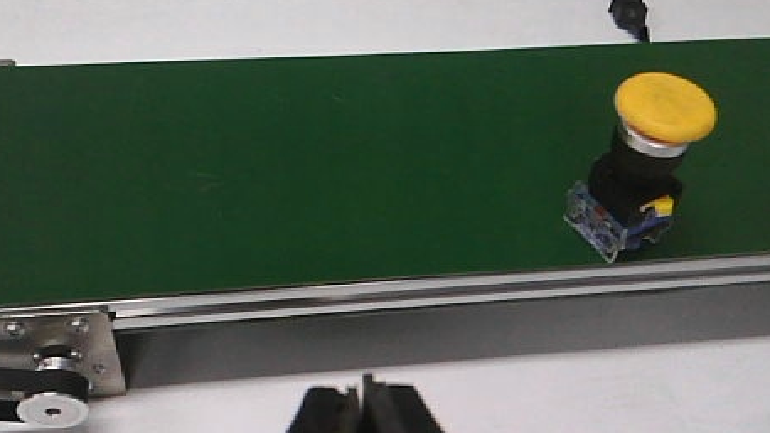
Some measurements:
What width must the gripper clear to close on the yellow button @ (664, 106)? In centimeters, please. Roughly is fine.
4
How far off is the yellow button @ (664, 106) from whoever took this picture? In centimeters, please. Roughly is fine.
32
